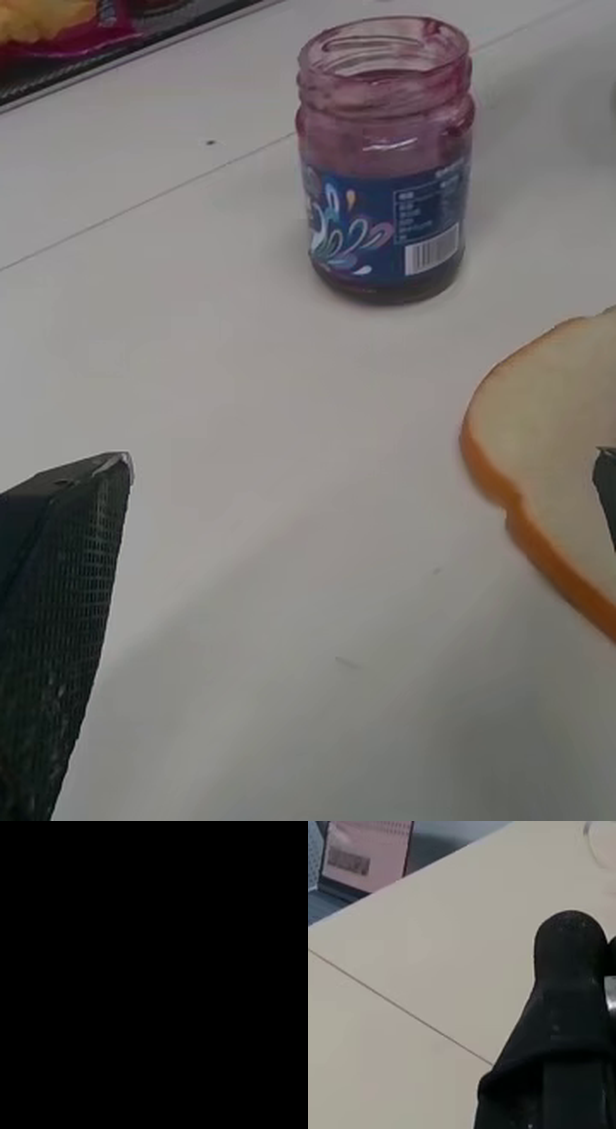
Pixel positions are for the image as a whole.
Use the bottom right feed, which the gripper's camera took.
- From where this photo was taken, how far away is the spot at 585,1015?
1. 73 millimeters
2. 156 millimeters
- 1
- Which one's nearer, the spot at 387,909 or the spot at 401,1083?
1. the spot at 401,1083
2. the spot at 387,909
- 1
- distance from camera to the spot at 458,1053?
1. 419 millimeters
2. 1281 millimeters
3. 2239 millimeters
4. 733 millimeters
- 1
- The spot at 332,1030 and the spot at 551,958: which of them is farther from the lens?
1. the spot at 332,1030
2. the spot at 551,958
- 1
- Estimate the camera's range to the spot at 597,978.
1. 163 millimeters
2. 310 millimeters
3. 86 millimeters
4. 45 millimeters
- 3
